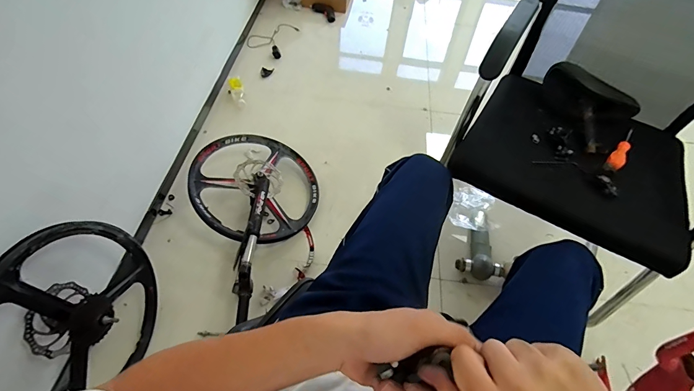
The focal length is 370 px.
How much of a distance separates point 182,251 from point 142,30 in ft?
2.14

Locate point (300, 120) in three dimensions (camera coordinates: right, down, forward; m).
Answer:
(-0.197, -0.319, 1.566)

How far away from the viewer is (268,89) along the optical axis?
1653 millimetres

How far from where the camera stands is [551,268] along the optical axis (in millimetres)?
595

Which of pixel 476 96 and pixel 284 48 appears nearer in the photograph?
pixel 476 96

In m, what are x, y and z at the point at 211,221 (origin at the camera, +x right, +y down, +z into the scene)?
(-0.393, 0.075, 1.064)

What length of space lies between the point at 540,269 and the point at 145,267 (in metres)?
0.90

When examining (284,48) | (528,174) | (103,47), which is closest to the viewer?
(528,174)

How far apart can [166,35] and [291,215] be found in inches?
27.94

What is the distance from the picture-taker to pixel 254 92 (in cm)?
163.1

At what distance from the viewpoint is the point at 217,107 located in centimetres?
151.3

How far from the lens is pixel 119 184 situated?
1032mm

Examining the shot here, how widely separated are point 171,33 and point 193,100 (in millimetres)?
241

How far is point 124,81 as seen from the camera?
102.8 centimetres

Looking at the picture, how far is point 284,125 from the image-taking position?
5.040 ft

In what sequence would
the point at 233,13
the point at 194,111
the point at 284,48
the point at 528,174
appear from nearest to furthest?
1. the point at 528,174
2. the point at 194,111
3. the point at 233,13
4. the point at 284,48

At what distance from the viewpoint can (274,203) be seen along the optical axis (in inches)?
45.33

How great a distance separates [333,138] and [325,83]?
0.36 m

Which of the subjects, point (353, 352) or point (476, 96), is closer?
point (353, 352)

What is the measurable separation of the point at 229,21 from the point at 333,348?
165.5 centimetres

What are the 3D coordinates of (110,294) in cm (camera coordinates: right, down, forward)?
(-55.8, 23.3, 86.4)

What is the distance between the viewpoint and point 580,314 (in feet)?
1.81

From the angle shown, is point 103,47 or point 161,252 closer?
point 103,47
